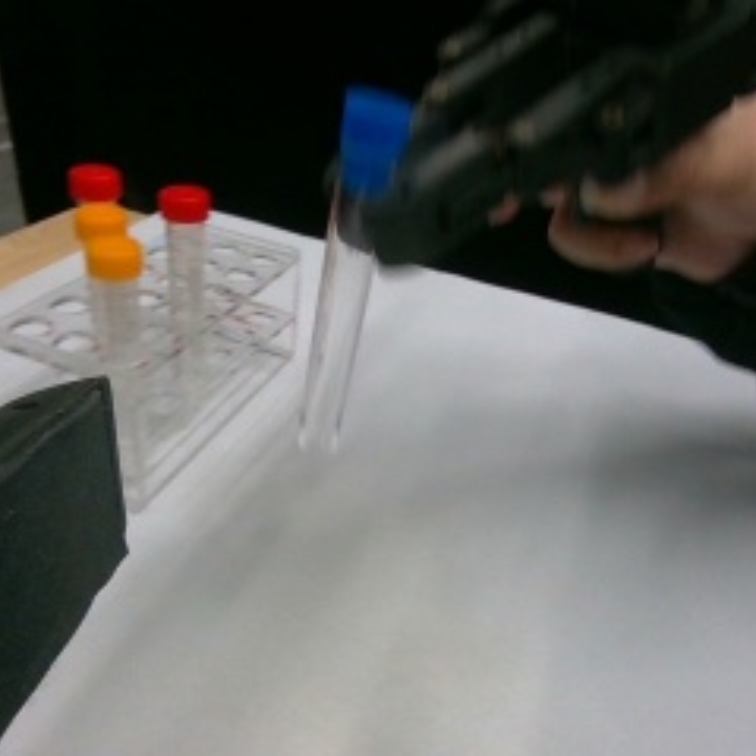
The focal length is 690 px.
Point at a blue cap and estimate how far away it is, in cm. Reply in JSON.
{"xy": [379, 111], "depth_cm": 16.1}
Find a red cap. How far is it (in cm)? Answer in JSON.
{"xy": [184, 196], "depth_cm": 29.7}
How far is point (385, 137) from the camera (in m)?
0.16
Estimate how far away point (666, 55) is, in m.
0.18
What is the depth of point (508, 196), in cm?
18.7
